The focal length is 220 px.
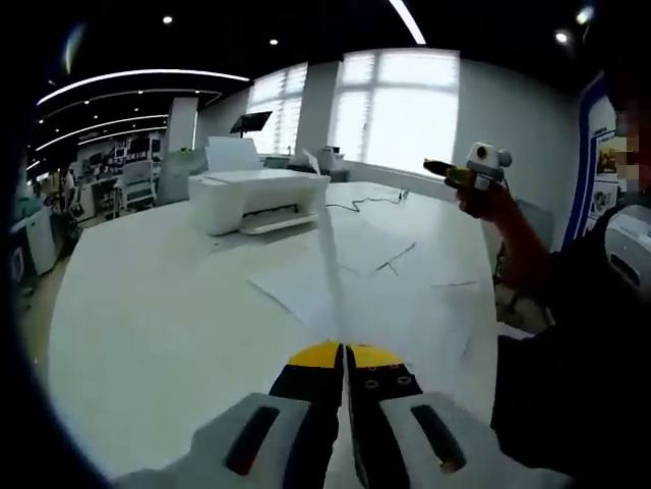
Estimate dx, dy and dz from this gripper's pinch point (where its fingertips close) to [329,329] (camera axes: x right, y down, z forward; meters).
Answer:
(-0.013, 0.065, 0.150)

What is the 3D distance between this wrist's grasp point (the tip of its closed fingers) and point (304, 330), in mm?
162

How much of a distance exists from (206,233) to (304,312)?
38.9 centimetres

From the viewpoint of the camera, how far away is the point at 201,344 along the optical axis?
0.203 metres

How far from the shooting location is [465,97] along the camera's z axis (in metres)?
1.728

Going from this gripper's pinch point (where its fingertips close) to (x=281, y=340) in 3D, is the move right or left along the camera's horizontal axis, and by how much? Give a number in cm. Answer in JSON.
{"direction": "left", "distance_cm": 7.1}

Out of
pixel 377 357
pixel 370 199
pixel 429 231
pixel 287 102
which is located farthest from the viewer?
pixel 287 102

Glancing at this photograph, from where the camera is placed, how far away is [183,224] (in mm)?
539

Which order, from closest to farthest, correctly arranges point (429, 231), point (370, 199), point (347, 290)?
1. point (347, 290)
2. point (429, 231)
3. point (370, 199)

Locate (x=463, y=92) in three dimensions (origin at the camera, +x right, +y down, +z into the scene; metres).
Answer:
(1.429, -1.758, 1.713)

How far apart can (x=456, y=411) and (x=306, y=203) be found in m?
0.723

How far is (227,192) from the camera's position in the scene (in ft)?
1.408

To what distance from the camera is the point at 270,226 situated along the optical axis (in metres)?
0.524

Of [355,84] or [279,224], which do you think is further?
[355,84]

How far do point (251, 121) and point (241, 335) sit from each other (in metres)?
2.921

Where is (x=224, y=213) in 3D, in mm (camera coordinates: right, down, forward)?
(-283, -74, 465)

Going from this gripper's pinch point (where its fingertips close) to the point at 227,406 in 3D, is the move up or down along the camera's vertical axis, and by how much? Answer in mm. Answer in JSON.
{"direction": "down", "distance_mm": 108}

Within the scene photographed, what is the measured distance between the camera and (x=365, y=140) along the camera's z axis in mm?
2574

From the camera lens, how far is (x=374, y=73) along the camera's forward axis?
86.37 inches

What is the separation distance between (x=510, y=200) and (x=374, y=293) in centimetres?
33.1

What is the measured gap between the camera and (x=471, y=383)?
0.190 metres

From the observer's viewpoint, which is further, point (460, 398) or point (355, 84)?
point (355, 84)

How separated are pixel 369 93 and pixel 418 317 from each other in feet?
9.645

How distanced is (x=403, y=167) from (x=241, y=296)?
2.526 metres

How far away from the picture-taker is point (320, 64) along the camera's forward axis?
8.169 feet

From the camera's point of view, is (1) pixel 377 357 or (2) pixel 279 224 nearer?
(1) pixel 377 357

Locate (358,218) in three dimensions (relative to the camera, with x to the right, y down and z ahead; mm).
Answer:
(68, -94, 798)
